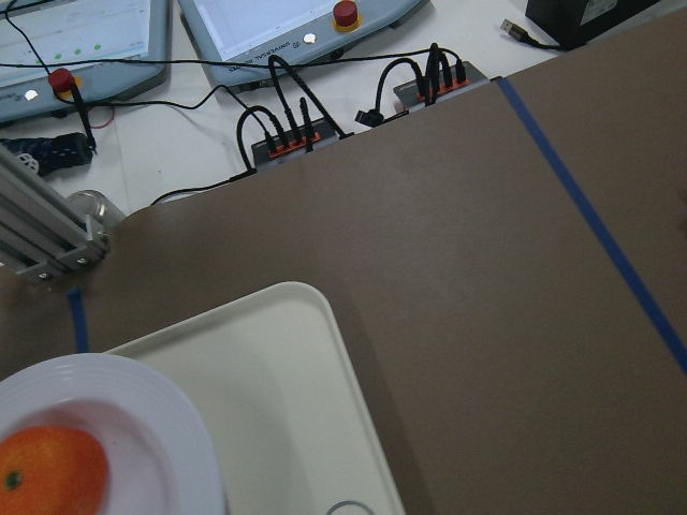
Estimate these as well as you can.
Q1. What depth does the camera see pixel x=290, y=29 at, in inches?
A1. 24.4 in.

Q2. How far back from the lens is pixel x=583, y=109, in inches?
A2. 16.2 in.

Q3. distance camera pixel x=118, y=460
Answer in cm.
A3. 34.4 cm.

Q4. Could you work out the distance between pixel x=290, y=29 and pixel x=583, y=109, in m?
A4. 0.374 m.

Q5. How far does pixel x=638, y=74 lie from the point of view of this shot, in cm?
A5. 41.9 cm.

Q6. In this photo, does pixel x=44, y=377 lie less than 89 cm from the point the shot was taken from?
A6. Yes.

